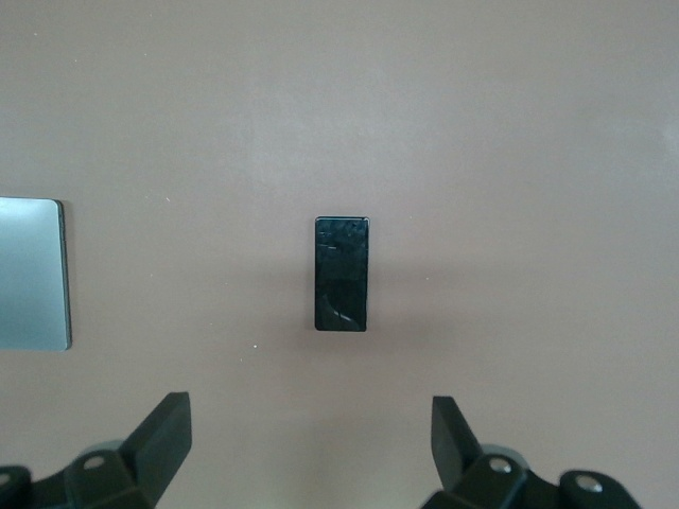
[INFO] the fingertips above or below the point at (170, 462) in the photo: above
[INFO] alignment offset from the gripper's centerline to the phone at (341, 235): 1 centimeter to the right; 4 centimeters up
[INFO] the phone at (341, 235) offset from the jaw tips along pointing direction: 39 centimeters
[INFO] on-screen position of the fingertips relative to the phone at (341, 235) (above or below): below
